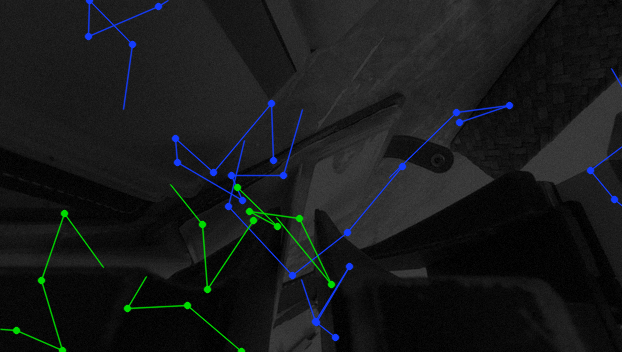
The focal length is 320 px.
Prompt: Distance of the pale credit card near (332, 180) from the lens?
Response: approx. 18.2 cm

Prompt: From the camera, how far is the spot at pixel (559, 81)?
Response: approx. 29.4 cm

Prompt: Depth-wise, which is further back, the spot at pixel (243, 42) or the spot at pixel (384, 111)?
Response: the spot at pixel (384, 111)

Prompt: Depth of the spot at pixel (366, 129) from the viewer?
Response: approx. 17.0 cm

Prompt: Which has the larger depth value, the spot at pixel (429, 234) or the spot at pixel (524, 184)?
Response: the spot at pixel (429, 234)

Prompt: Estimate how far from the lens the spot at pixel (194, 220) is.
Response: approx. 12.6 cm

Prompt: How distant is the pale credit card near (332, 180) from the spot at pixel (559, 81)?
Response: approx. 26.4 cm

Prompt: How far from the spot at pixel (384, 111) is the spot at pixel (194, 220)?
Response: approx. 11.7 cm

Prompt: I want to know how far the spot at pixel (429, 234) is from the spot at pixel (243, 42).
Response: approx. 13.3 cm

